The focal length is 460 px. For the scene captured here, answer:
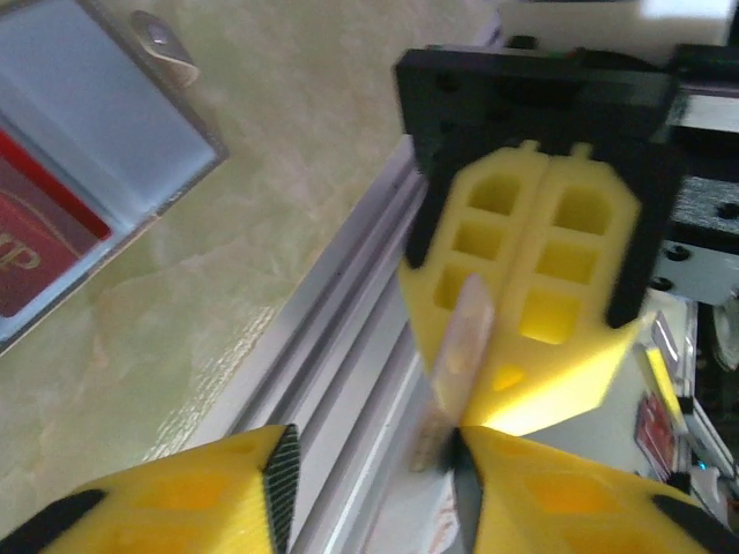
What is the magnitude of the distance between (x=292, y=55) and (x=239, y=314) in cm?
17.7

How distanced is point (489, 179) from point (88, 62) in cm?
20.3

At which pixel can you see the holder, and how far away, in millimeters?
(127, 127), 214 millimeters

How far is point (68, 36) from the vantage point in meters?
0.204

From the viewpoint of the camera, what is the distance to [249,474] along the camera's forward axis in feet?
0.222

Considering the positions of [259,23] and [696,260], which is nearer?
[696,260]

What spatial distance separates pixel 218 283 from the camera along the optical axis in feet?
0.780

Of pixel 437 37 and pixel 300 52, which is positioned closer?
pixel 300 52

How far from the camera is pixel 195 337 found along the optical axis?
0.225 m

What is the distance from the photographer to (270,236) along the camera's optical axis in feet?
0.864

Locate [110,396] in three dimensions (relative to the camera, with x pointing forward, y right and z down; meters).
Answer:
(0.196, -0.113, 0.052)

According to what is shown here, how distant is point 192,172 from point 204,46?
82 millimetres

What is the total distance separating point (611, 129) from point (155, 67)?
0.737 ft

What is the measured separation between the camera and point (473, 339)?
0.291ft

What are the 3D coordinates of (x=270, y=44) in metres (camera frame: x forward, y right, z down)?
(0.289, -0.063, -0.149)

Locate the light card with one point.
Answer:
(461,346)

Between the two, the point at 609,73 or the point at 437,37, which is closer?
the point at 609,73

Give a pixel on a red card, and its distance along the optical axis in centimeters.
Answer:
[29, 247], 17.8 centimeters

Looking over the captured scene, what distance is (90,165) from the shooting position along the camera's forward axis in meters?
0.200

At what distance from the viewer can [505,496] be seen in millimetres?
62
